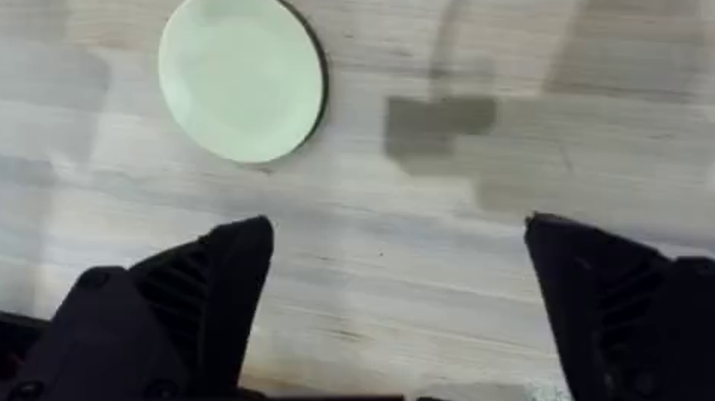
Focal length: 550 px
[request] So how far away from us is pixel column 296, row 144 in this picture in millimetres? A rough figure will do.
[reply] Around 371 mm
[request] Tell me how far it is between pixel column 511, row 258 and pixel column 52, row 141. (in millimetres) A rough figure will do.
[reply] Around 351 mm
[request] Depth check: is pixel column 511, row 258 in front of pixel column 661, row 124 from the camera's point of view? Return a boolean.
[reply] False
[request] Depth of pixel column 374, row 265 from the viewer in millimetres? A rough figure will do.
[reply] Around 398 mm
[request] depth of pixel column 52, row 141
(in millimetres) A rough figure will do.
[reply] Around 437 mm
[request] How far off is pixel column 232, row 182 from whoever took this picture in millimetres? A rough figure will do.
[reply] Around 405 mm
